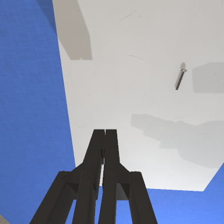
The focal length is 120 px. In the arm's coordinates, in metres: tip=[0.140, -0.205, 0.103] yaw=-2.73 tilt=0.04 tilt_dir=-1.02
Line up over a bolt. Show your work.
Bolt: pixel (180, 79)
Where the gripper would land: (108, 111)
Offset right in the picture ~ 0.089 m
Offset up in the picture ~ 0.046 m
Picture right, in the arm's axes = (cos(yaw), sin(yaw)) = (cos(-2.73), sin(-2.73)) = (-0.916, -0.400)
Picture up, in the arm's axes = (-sin(yaw), cos(yaw)) = (0.400, -0.916)
Move = offset right * picture right + offset up * picture up = 0.089 * (-0.916, -0.400) + 0.046 * (0.400, -0.916) = (-0.063, -0.078) m
New position = tip + move = (0.140, -0.205) + (-0.063, -0.078) = (0.077, -0.283) m
Length of the move = sqrt((-0.063)**2 + (-0.078)**2) = 0.100 m
Lined up already (within 0.02 m)? 0.100 >= 0.02, so no
